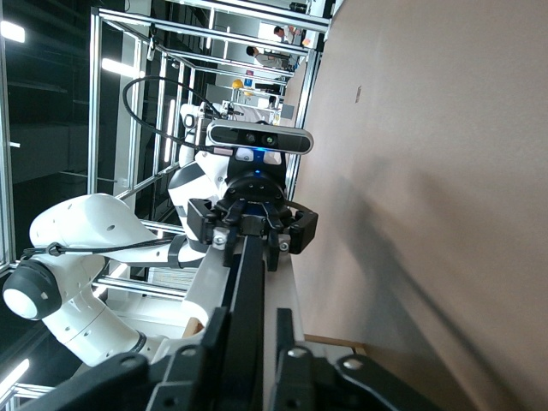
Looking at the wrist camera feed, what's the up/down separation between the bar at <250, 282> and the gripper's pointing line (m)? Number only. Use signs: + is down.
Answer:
-0.012
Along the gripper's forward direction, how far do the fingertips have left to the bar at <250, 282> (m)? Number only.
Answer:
0.029
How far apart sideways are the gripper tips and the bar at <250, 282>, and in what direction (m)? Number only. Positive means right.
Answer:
-0.004
